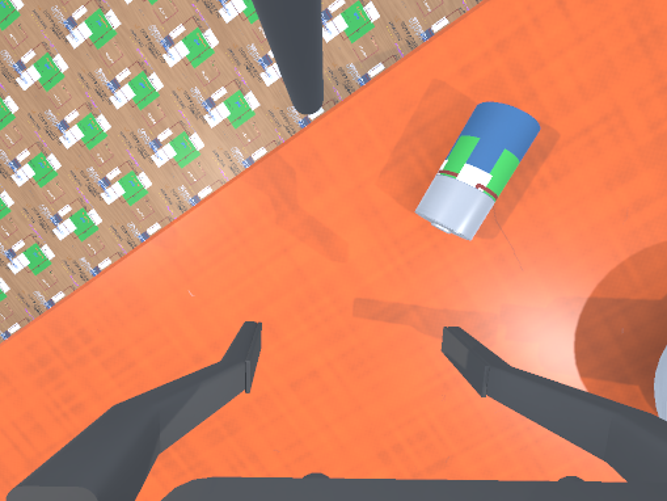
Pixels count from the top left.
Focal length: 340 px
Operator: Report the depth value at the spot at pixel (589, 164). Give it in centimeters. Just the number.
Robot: 16.1
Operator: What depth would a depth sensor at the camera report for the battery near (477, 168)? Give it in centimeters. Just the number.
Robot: 13.5
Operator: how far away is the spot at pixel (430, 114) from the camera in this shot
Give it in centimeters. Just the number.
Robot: 15.5
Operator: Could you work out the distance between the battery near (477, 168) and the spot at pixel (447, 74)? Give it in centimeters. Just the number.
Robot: 4.9
